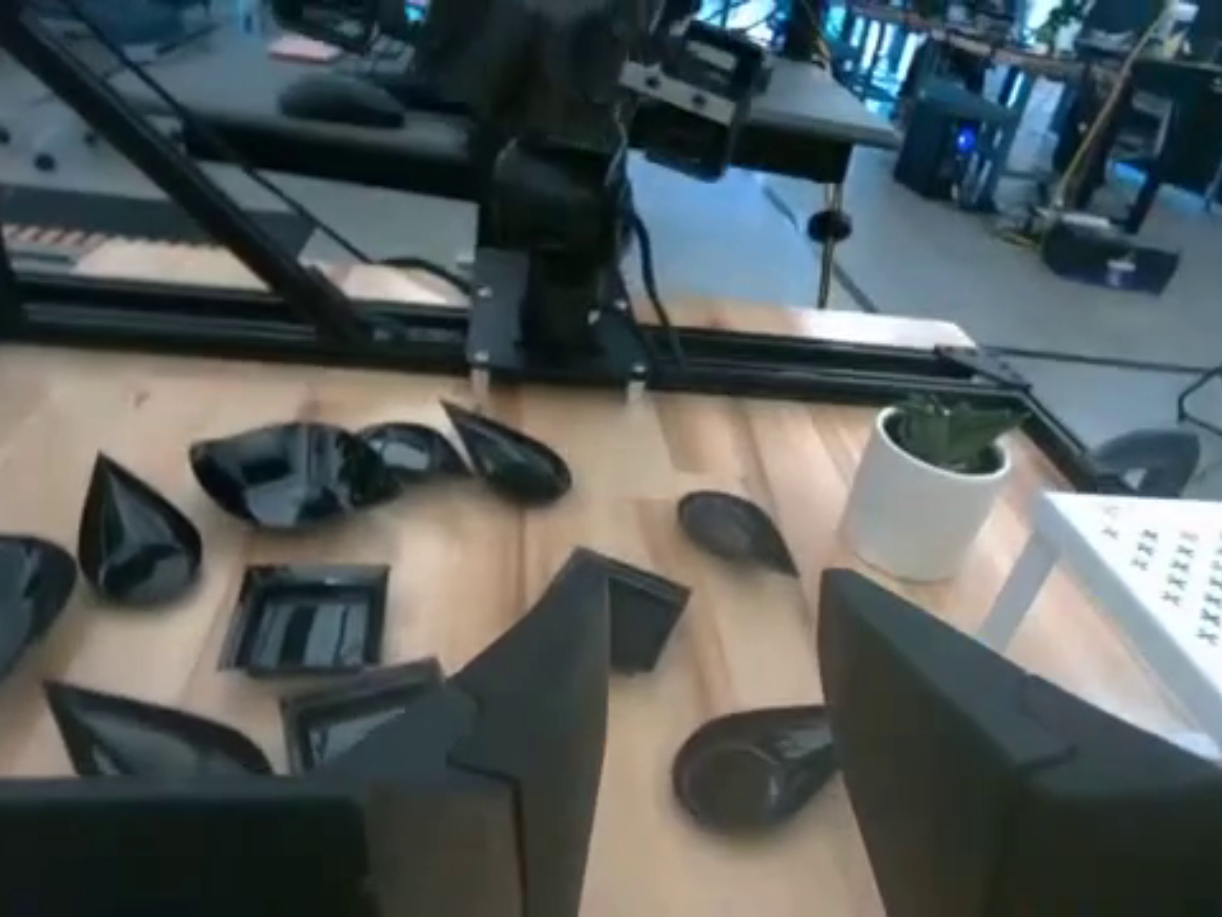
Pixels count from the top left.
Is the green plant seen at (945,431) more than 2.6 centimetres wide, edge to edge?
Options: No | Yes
Yes
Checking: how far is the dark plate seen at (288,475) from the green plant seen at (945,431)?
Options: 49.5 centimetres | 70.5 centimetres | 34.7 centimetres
34.7 centimetres
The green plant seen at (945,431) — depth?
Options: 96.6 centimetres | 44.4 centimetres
44.4 centimetres
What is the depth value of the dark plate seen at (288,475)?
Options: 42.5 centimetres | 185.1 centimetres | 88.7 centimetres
42.5 centimetres
